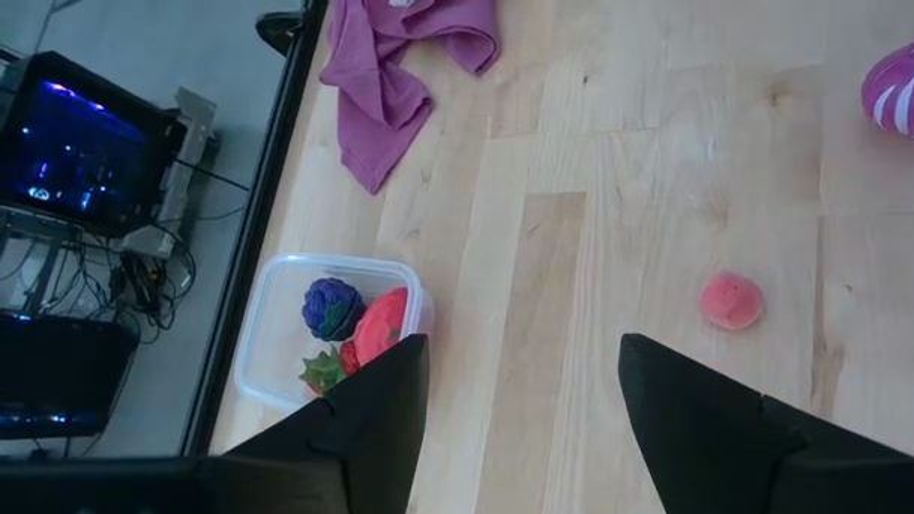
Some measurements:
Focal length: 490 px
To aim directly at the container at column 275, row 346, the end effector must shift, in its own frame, down.
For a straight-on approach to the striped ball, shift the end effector 0.19 meters right and 0.06 meters up.
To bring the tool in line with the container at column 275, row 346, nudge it left.
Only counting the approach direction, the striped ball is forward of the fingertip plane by 0.15 meters.
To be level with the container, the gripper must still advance 0.28 meters.
